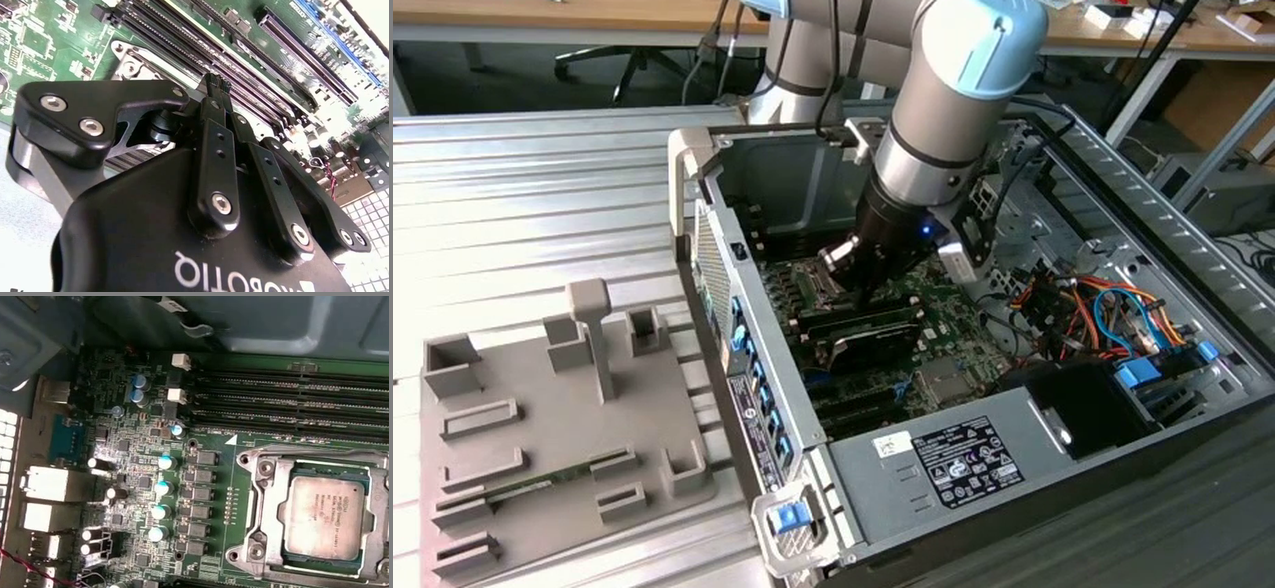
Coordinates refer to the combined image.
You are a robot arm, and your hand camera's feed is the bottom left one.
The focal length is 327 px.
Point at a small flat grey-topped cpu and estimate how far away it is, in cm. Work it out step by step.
Location: (325, 516)
Edge pixels: (317, 557), (328, 477)
Span in the image = √((328 - 317)² + (557 - 477)²) = 81 px
Real span ≈ 4.3 cm
Distance from the camera = focal length · real span / span in the image = 327 · 4.3 / 81 = 17.4 cm
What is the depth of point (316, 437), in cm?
18.2
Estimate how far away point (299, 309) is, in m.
0.151
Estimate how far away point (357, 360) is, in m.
0.184
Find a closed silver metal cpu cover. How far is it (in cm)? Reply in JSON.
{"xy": [258, 512], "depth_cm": 17.9}
